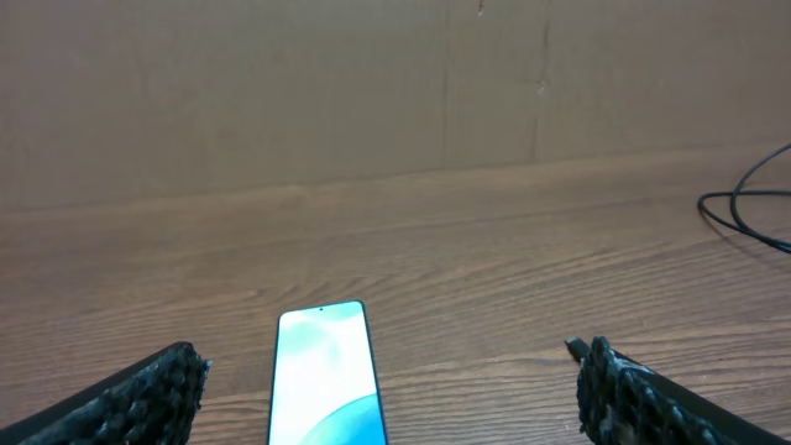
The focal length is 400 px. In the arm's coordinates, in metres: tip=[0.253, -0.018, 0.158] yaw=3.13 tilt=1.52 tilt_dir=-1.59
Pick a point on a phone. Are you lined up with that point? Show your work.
Phone: at (325, 403)
Going straight down, the gripper lands: below the picture
Error right in the picture: about -0.052 m
Error up in the picture: about 0.110 m
Picture right, in the arm's axes = (cos(yaw), sin(yaw)) = (cos(3.13), sin(3.13)) = (-1.000, 0.012)
Picture up, in the arm's axes = (-sin(yaw), cos(yaw)) = (-0.012, -1.000)
Move = error right * picture right + error up * picture up = -0.052 * (-1.000, 0.012) + 0.110 * (-0.012, -1.000) = (0.051, -0.111) m
Target = tip + move = (0.253, -0.018) + (0.051, -0.111) = (0.304, -0.129) m
Length of the move = sqrt(0.051^2 + (-0.111)^2) = 0.122 m
Lined up (within 0.02 m)? 0.122 >= 0.02, so no
